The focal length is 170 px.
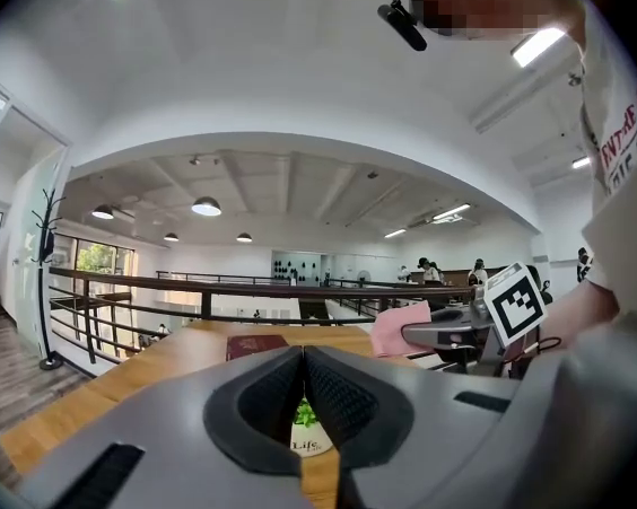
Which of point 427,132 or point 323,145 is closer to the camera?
point 323,145

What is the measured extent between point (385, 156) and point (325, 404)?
1.647 m

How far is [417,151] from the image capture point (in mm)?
1371

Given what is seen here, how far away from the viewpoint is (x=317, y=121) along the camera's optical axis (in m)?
1.174

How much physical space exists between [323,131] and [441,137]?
1457 mm

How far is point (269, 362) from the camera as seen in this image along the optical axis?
7.7cm

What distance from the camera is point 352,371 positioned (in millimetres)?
69

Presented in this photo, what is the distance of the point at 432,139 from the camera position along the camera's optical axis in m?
1.479

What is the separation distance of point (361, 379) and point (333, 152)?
60.53 inches

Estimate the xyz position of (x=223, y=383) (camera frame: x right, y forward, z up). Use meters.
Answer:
(-0.039, 0.054, -0.054)

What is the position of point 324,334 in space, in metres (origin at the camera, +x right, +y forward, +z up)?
(0.036, 0.810, -0.405)

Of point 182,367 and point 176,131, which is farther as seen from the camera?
point 176,131

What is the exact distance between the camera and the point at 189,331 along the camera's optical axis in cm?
60.9

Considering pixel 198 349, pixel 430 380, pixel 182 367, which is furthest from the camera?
pixel 198 349

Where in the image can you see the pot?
(307, 436)

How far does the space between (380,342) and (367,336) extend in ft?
2.085

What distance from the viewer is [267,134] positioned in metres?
1.081

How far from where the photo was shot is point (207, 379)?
0.177 feet
